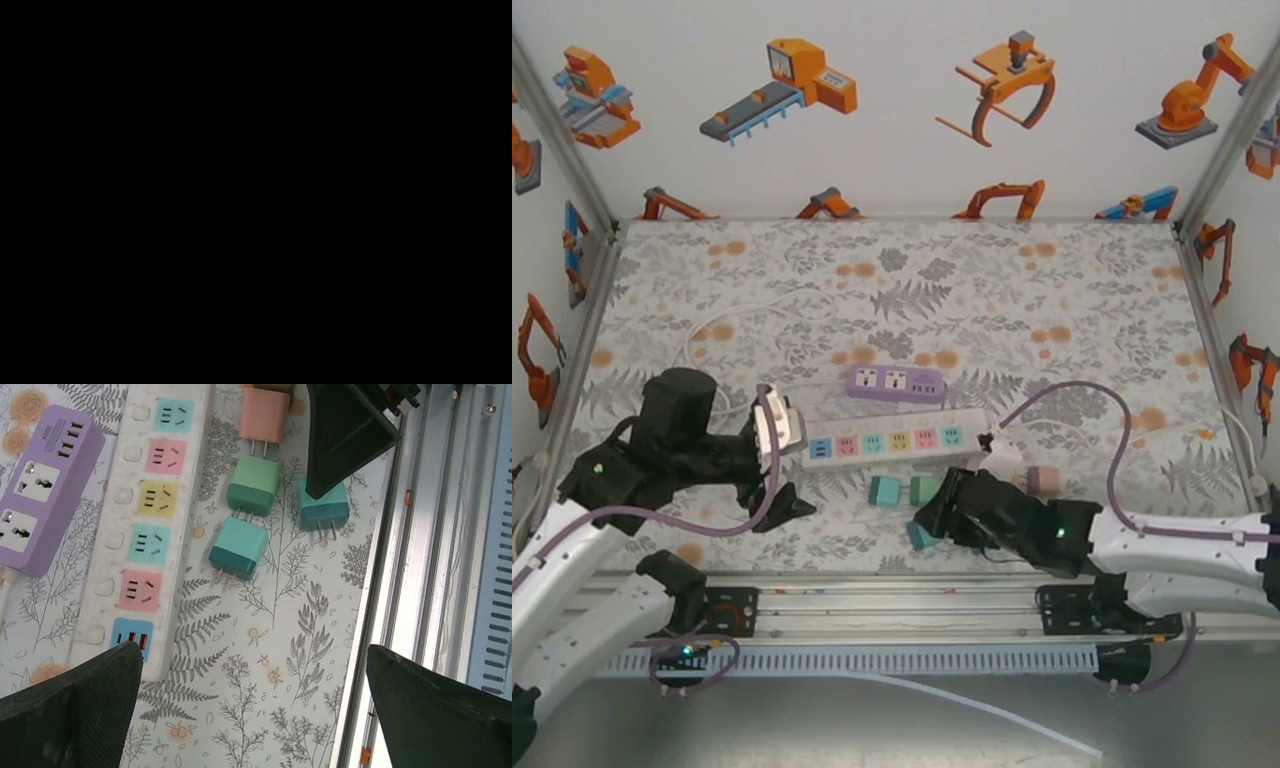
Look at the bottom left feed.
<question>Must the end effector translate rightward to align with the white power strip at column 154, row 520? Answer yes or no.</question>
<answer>no</answer>
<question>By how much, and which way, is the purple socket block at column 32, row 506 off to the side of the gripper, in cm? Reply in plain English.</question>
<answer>Should be 19.8 cm left.</answer>
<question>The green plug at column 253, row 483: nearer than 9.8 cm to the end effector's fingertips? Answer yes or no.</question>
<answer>no</answer>
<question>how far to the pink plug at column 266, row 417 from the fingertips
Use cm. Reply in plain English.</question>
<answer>Roughly 26.5 cm.</answer>
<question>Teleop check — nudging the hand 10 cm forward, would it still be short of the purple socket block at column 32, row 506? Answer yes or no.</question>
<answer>yes</answer>
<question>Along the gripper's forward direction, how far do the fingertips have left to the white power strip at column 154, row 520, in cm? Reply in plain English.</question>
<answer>Something like 18.1 cm.</answer>
